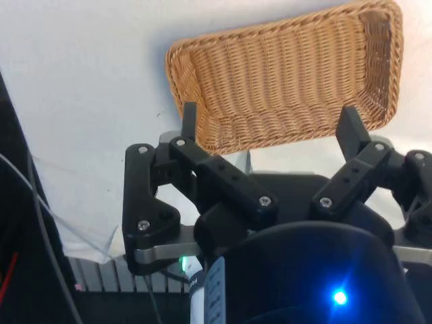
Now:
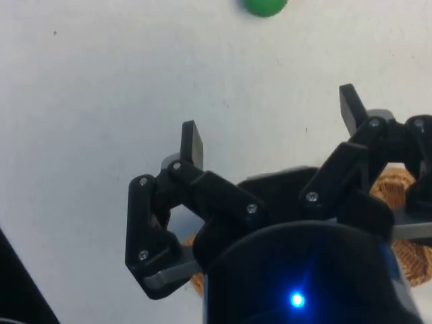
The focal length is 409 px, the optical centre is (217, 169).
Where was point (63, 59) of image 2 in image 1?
out of view
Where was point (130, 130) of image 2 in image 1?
out of view
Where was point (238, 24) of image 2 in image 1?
out of view
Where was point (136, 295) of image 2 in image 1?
[107, 115]
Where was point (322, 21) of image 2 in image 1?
out of view
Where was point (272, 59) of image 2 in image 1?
out of view
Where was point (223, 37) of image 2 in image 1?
out of view
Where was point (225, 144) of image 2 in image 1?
out of view
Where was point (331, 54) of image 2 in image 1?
out of view
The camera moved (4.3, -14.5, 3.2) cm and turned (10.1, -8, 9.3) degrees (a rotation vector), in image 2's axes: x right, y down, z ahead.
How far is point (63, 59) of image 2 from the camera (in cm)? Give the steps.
Match in image 1: out of view, so can't triangulate
Depth: about 42.8 cm
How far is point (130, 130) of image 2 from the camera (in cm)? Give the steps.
Match in image 1: out of view, so can't triangulate
Depth: about 47.6 cm
